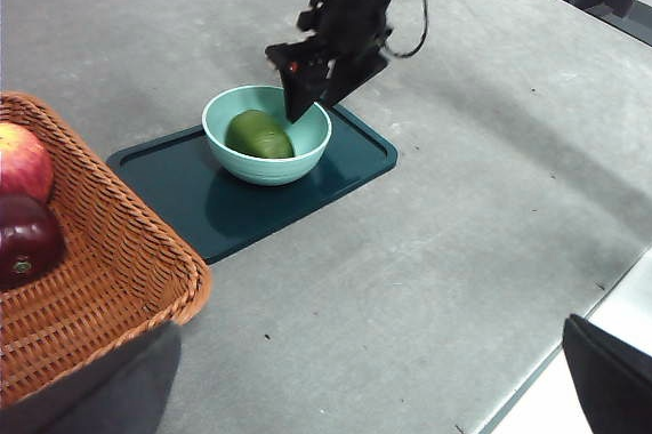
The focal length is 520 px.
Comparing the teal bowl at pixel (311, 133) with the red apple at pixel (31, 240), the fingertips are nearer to the red apple.
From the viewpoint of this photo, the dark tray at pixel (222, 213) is 480 mm away.
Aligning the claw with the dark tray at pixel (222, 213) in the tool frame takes 142 mm left and 102 mm down.
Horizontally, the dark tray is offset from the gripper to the left.
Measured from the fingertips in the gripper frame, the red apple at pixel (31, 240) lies 239 mm left, 77 mm down and 226 mm forward.
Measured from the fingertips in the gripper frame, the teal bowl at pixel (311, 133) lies 67 mm left, 45 mm down and 427 mm forward.
